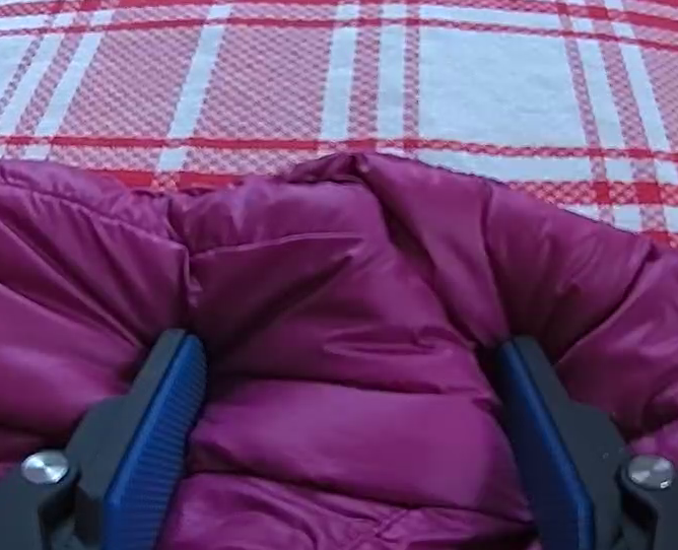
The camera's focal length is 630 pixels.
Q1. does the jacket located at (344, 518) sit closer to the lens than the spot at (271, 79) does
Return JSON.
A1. {"value": true}

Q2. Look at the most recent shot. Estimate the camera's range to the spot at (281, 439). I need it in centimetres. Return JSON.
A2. {"value_cm": 10.3}

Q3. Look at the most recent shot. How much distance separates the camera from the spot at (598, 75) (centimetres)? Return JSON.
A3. {"value_cm": 15.2}

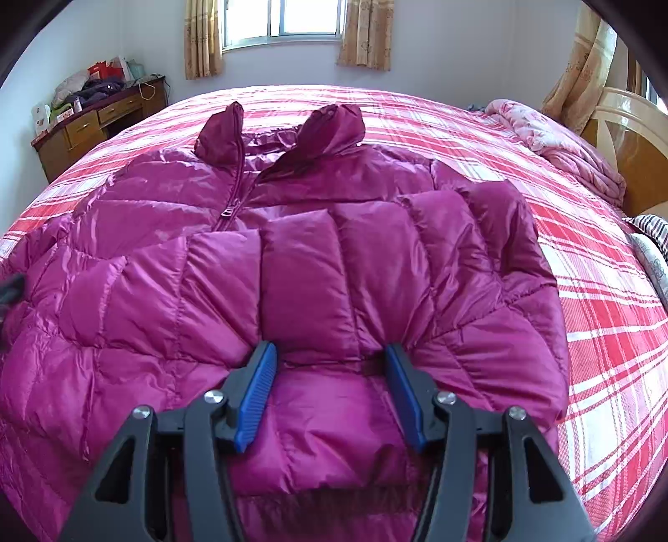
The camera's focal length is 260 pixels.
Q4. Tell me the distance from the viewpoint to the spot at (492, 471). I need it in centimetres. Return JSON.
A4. {"value_cm": 5.1}

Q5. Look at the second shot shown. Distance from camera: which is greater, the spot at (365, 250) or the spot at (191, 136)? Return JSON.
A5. {"value": "spot at (191, 136)"}

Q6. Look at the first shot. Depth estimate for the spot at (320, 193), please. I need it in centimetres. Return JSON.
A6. {"value_cm": 12.0}

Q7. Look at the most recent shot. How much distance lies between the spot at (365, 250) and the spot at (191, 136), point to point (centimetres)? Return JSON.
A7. {"value_cm": 42.4}

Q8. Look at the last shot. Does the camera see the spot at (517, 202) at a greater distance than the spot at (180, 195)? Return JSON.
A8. {"value": false}

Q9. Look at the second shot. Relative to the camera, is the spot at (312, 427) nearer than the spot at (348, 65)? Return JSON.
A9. {"value": true}

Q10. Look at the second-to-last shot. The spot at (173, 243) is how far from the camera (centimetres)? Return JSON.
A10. {"value_cm": 11.7}

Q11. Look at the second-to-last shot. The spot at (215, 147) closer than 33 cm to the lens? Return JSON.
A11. {"value": true}

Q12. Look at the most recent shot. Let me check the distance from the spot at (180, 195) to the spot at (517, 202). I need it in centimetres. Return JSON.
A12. {"value_cm": 25.5}

